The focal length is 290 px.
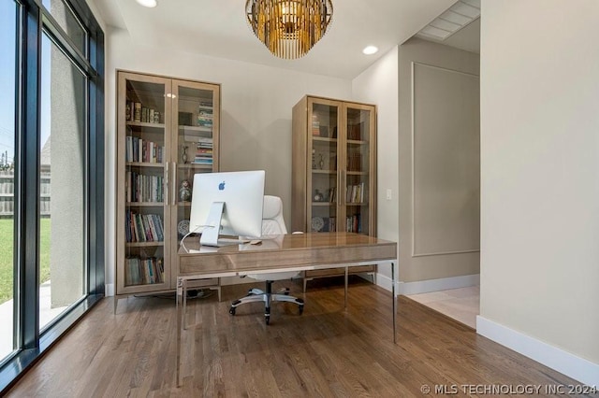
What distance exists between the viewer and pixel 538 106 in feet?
5.88

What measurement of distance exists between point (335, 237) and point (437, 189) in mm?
1698

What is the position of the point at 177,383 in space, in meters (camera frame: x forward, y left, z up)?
(1.54, 0.66, -0.99)

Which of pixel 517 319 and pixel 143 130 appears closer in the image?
pixel 517 319

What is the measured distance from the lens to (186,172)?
9.30 feet

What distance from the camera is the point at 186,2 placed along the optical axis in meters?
2.36

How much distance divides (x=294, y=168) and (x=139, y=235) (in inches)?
71.5

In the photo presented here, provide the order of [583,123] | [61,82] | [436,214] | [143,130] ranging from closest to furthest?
[583,123] → [61,82] → [143,130] → [436,214]

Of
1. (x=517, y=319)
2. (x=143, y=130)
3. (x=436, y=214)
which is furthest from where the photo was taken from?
(x=436, y=214)

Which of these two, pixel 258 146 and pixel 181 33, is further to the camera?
pixel 258 146

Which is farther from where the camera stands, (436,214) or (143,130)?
(436,214)

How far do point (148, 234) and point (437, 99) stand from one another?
11.1 ft

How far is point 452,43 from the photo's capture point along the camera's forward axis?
323 cm

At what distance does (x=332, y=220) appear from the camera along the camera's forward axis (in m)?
3.40

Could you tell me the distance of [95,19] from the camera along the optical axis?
103 inches

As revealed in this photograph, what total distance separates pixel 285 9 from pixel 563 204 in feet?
6.51

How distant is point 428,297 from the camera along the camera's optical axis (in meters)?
2.98

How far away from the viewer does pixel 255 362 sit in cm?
176

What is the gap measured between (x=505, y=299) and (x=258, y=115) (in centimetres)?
299

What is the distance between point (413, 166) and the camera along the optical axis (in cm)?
312

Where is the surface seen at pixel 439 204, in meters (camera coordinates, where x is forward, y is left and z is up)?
(3.24, -1.58, -0.06)

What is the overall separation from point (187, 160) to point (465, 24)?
3.09m

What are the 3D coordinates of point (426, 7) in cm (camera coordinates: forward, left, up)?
(241, -107, 162)
